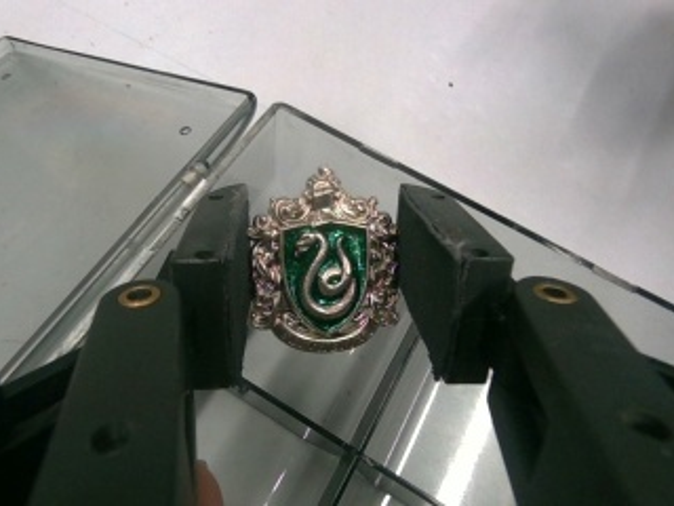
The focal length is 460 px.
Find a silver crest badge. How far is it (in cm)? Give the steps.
Location: (325, 300)
Edge pixels: (254, 261), (395, 257)
Apparent span = √((395 - 254)² + (261 - 257)²) = 141 px
Actual span ≈ 2.9 cm
Distance = focal length × actual span / apparent span = 460 × 2.9 / 141 = 9.5 cm
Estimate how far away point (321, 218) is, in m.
0.093
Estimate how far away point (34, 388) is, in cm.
6.2
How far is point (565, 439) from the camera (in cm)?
5.2
